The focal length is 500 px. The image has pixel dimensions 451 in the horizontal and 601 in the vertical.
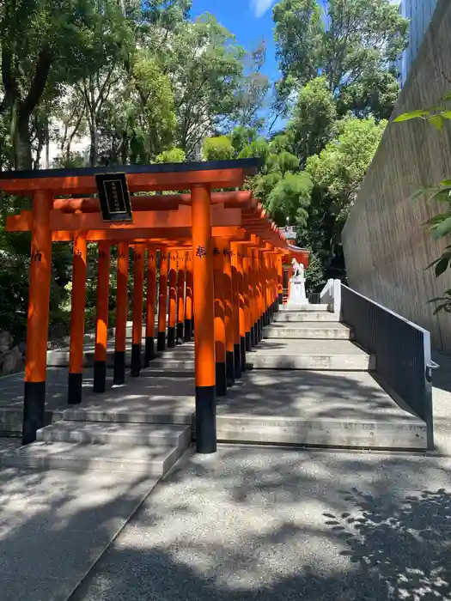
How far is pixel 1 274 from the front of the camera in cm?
1100

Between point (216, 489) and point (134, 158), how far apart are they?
65.6ft

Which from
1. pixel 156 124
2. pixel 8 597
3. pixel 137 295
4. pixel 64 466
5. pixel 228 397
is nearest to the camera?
pixel 8 597

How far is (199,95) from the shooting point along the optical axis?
31609 mm

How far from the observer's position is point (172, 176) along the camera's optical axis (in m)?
4.81

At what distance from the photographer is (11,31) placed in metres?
11.3

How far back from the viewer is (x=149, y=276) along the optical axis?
343 inches

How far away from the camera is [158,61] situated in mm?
24469

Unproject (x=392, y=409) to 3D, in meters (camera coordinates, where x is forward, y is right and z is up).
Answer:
(5.55, 1.86, -1.21)

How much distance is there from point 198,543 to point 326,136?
116 feet

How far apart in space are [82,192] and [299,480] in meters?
3.57

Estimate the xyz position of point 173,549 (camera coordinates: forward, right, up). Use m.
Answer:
(3.03, -0.32, -1.52)

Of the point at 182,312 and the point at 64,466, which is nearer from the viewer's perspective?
the point at 64,466

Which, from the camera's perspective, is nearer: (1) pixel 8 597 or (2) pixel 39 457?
(1) pixel 8 597

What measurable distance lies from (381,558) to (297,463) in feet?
5.51

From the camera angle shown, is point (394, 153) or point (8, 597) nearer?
point (8, 597)

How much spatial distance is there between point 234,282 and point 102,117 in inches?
766

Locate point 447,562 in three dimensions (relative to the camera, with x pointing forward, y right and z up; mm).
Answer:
(2832, 1263, -1495)

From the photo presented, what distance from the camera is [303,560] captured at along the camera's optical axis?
2.89 metres

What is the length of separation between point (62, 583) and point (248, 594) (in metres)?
1.00

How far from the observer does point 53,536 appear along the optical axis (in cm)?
317

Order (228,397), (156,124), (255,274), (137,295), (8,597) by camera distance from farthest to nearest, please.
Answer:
(156,124)
(255,274)
(137,295)
(228,397)
(8,597)

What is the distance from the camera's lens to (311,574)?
9.00 feet
